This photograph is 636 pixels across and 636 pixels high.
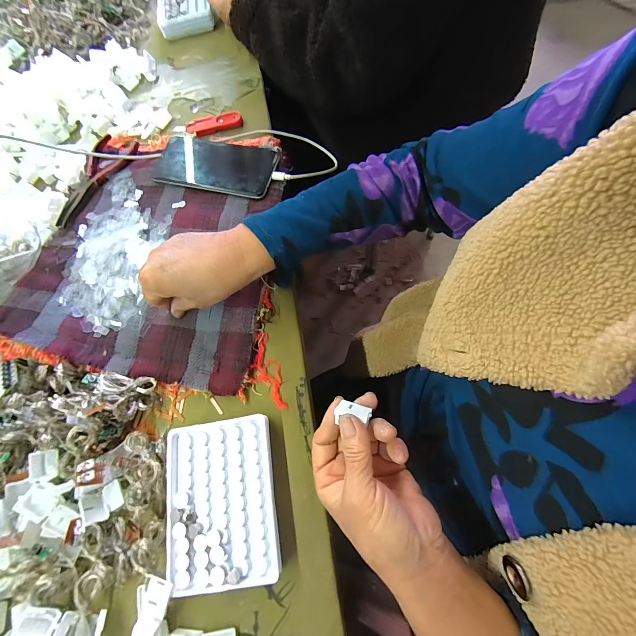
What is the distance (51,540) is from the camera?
276mm

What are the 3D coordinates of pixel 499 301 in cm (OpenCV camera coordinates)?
(12.5, -1.1, 21.4)

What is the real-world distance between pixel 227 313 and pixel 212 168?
202 millimetres

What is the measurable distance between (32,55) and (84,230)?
37.8cm

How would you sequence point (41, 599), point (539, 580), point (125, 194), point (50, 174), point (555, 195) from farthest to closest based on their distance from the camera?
point (50, 174) > point (125, 194) > point (41, 599) > point (539, 580) > point (555, 195)

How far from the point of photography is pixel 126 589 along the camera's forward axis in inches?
10.91

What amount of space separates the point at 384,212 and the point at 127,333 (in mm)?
305

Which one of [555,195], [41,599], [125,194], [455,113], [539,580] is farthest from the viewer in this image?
[455,113]

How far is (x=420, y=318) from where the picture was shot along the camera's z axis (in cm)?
40.4

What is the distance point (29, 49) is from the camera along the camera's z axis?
0.519m

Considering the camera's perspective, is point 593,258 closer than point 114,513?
Yes

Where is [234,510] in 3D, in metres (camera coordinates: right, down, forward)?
(-0.073, 0.169, 0.273)

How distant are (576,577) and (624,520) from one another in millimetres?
42

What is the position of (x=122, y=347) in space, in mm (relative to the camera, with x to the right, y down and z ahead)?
(-213, 33, 339)

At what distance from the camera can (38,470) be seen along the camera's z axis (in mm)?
282

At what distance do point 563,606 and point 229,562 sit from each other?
9.10 inches

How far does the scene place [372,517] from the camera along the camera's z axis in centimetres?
20.9

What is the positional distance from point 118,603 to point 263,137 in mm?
530

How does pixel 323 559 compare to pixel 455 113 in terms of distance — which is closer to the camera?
pixel 323 559

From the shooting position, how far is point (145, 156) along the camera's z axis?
0.427 metres

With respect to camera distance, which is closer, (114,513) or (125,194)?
(114,513)

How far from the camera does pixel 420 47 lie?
0.434 metres

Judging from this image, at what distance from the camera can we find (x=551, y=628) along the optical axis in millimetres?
190
